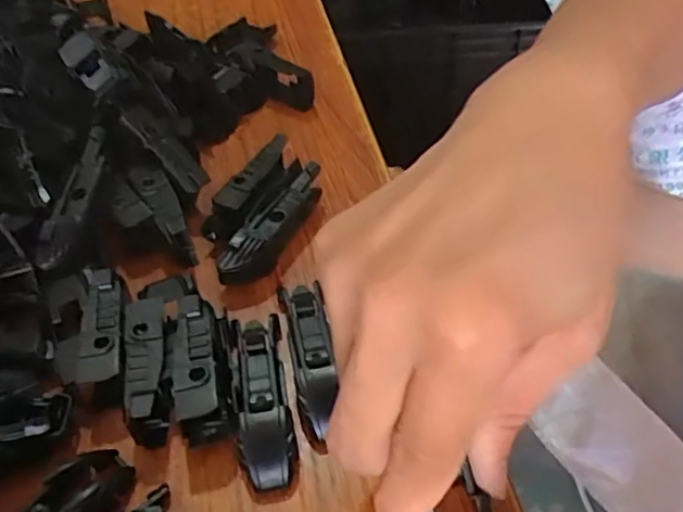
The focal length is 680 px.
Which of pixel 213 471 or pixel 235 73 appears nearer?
pixel 213 471

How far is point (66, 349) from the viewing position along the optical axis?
252mm

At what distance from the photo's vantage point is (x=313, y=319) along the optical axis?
0.886 ft

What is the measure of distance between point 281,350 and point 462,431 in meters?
0.125

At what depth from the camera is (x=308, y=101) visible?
1.250 ft

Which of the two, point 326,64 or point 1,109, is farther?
point 326,64

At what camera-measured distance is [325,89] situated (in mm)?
390

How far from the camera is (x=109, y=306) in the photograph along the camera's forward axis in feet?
0.860

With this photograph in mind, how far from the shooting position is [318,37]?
0.442 m

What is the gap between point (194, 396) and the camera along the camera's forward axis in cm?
23.1

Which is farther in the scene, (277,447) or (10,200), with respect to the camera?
(10,200)

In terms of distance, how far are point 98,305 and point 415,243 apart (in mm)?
150

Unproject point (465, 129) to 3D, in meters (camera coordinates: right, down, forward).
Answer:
(0.033, -0.034, 0.183)

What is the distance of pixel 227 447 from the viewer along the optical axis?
241mm

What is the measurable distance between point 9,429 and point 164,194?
120mm

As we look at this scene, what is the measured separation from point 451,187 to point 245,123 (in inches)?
8.94

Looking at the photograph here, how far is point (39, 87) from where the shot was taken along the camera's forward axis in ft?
1.047

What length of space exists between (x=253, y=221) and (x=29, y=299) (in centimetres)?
9.7

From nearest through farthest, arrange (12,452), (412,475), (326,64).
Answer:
(412,475), (12,452), (326,64)

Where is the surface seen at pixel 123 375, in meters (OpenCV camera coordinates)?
(-0.078, 0.043, 0.243)

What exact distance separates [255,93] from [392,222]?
22.6 cm

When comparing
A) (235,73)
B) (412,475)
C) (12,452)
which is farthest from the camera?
(235,73)

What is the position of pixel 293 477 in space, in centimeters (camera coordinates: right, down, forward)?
(-1.7, 7.8, 23.7)
